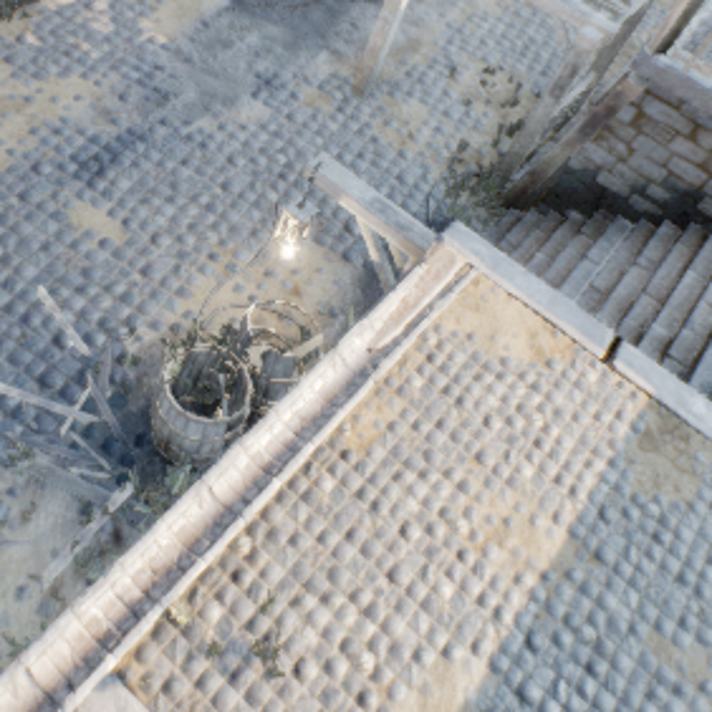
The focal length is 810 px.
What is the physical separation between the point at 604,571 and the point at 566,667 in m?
0.77

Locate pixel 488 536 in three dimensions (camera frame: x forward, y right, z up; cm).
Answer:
(592, 85, -120)

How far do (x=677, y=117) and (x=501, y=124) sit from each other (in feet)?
12.1

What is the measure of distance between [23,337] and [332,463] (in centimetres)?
503

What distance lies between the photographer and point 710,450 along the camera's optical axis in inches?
274

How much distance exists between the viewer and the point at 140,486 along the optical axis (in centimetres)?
853

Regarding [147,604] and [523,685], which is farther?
[523,685]

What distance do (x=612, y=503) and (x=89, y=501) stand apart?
5038 mm

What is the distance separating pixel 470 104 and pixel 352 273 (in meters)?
4.78

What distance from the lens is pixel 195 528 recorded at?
5.20m

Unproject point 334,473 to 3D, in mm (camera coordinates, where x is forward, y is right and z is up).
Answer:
(5780, -190, -786)

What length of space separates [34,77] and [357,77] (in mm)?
5197

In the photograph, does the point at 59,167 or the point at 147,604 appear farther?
the point at 59,167

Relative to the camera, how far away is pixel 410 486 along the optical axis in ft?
19.4

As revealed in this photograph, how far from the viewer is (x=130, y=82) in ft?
38.9

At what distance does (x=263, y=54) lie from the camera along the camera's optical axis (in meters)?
13.2

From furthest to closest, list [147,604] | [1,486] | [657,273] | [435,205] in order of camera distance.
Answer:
[435,205]
[657,273]
[1,486]
[147,604]

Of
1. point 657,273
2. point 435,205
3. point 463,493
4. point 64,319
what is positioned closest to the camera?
point 463,493

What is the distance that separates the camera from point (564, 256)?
1124 centimetres

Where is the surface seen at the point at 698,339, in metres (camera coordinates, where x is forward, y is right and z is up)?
(9.47, 3.61, 0.25)

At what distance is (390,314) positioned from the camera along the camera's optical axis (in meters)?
6.66

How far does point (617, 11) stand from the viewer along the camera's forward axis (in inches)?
428

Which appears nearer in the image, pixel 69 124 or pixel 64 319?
pixel 64 319
